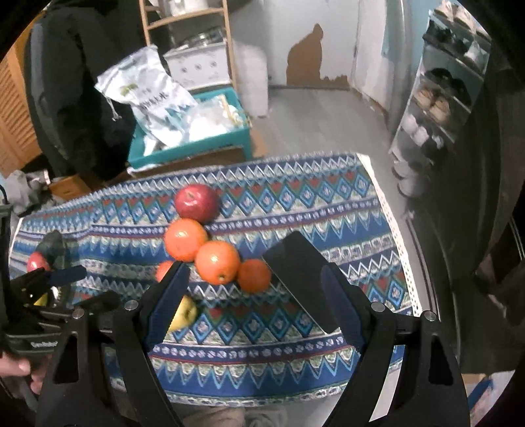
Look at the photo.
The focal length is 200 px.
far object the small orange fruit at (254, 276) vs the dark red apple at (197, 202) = the dark red apple
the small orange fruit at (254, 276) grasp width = 44 millimeters
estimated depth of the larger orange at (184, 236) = 274 millimeters
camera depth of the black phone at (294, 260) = 291 millimeters
